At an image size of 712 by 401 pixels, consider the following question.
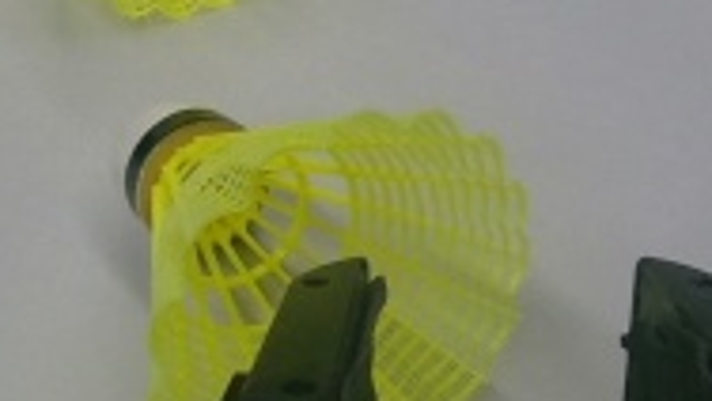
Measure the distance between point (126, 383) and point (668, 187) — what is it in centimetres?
11.9

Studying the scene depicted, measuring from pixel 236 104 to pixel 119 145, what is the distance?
0.028 m

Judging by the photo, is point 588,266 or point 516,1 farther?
point 516,1

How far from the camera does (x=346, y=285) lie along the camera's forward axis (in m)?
0.093

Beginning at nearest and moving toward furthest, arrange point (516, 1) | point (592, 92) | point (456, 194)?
point (456, 194)
point (592, 92)
point (516, 1)

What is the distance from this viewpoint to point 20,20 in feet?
0.732

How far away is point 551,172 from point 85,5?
5.09 inches

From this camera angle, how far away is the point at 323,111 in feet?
0.644

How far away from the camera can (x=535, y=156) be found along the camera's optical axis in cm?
18.4

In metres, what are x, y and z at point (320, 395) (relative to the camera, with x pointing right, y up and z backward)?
(-0.003, -0.017, -0.071)

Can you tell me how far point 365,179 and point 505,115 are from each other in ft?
0.156

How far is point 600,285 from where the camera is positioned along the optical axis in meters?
0.161

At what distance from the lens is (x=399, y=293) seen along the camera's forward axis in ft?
0.518

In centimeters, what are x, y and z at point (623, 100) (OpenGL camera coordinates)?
(6.4, 2.4, -19.4)

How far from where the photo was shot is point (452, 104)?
0.196 meters

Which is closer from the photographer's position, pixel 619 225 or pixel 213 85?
pixel 619 225

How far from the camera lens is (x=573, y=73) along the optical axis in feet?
0.658

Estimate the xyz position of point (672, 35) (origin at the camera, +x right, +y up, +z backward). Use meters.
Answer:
(0.081, 0.042, -0.208)

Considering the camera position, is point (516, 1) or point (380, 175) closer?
point (380, 175)

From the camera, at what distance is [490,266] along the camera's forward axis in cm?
15.6

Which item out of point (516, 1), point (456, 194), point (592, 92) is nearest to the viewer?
point (456, 194)

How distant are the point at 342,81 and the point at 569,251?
0.071m

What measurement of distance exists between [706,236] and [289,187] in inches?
3.44
